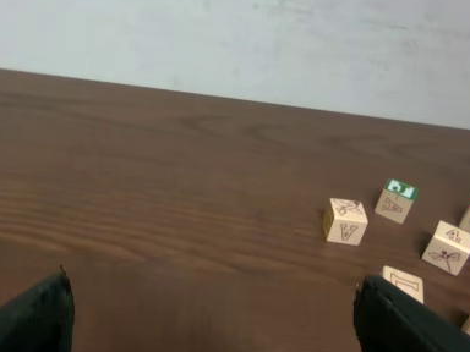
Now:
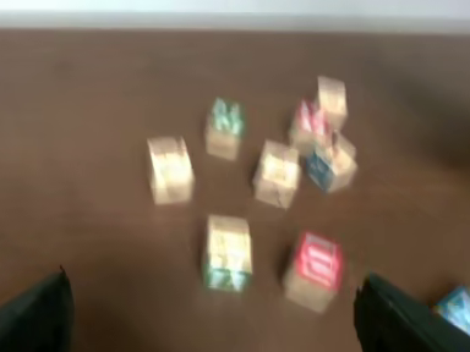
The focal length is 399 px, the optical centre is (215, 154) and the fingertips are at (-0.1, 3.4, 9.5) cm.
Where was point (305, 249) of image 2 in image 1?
out of view
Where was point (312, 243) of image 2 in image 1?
out of view
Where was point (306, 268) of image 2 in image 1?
out of view
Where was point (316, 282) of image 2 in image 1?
out of view
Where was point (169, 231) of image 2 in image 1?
[339, 265]
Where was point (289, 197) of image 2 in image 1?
[459, 266]
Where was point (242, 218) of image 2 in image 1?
[416, 275]
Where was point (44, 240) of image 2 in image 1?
[237, 246]
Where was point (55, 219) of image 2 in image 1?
[246, 234]
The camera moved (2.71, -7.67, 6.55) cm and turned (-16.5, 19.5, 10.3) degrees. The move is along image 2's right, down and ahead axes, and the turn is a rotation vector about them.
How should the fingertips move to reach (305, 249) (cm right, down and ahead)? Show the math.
Match in image 1: out of view, so can't triangulate
Depth by eye ≈ 28.0 cm
Right of the camera = (x - centre x) * depth / focal length = (305 - 215) * 28.0 / 399 = 6.3 cm
Down from the camera = (y - centre y) * depth / focal length = (249 - 154) * 28.0 / 399 = 6.7 cm
From the fingertips = (right, down, depth) - fingertips = (6.3, 6.7, 28.0) - (-0.1, 3.4, 9.5) = (6.4, 3.3, 18.5) cm
If I closed now, would that point be between the fingertips? no
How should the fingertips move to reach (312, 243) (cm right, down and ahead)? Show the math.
Match in image 1: out of view, so can't triangulate
Depth by eye ≈ 28.6 cm
Right of the camera = (x - centre x) * depth / focal length = (312 - 215) * 28.6 / 399 = 7.0 cm
Down from the camera = (y - centre y) * depth / focal length = (243 - 154) * 28.6 / 399 = 6.4 cm
From the fingertips = (right, down, depth) - fingertips = (7.0, 6.4, 28.6) - (-0.1, 3.4, 9.5) = (7.1, 3.0, 19.1) cm
If I closed now, would that point be between the fingertips? no
